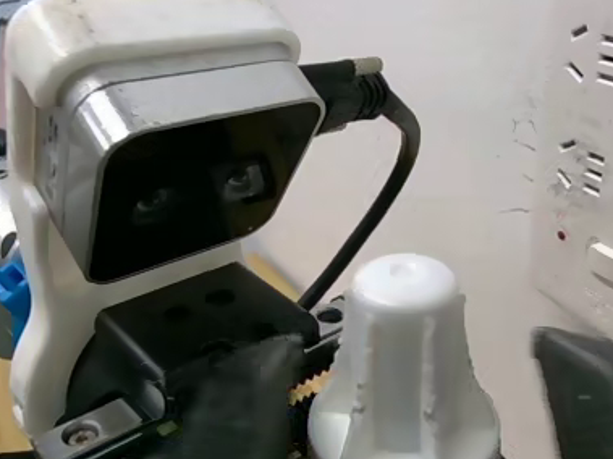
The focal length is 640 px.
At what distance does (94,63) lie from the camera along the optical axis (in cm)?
10.2

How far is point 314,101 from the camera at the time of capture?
112 mm

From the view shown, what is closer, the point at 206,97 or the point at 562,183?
the point at 206,97

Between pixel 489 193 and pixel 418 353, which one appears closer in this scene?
pixel 418 353

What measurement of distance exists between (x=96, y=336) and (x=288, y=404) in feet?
0.275

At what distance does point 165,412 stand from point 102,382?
0.85 inches

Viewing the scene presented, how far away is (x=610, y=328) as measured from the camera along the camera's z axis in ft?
0.742

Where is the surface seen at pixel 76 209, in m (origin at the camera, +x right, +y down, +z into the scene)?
(-0.038, -0.003, 0.110)

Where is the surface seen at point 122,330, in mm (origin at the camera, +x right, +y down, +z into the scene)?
(-41, 22, 142)

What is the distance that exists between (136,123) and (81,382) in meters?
0.076

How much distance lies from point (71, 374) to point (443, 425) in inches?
3.79

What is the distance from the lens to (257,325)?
140 mm

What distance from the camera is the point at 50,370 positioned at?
0.144m

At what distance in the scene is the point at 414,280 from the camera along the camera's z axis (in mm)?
83

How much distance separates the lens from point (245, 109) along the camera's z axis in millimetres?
105

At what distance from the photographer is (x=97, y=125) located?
0.097m

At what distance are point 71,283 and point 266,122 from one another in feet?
0.196

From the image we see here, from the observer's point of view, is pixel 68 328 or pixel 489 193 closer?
pixel 68 328

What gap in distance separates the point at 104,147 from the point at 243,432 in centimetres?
4.8

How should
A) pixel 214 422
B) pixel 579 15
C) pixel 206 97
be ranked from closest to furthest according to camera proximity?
pixel 214 422 < pixel 206 97 < pixel 579 15

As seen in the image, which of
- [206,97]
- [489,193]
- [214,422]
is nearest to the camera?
[214,422]

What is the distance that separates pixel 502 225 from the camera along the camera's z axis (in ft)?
1.019

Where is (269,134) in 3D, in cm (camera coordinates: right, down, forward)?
(-0.6, -1.6, 11.4)
